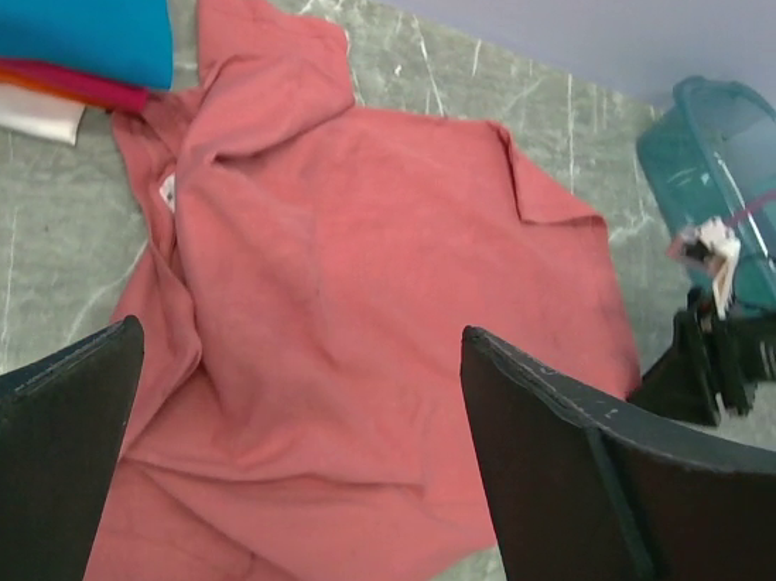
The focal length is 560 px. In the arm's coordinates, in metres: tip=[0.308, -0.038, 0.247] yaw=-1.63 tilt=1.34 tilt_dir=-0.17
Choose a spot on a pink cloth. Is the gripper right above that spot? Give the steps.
Pink cloth: pixel (297, 471)
Spot straight below the gripper: (150, 442)
Gap right in the image ≈ 0.098 m
Gap up in the image ≈ -0.012 m
Image right, in the arm's axes = (cos(yaw), sin(yaw)) = (cos(-1.63), sin(-1.63)) = (-0.059, -0.998)
Image up, in the arm's axes = (-sin(yaw), cos(yaw)) = (0.998, -0.059)
Move = gap right × image right + gap up × image up = 0.098 × (-0.059, -0.998) + (-0.012) × (0.998, -0.059) = (-0.018, -0.097) m
Target = tip + move = (0.308, -0.038) + (-0.018, -0.097) = (0.290, -0.135) m
Length of the move = √((-0.018)² + (-0.097)²) = 0.099 m
Lined up (within 0.02 m)? 0.099 ≥ 0.02, so no
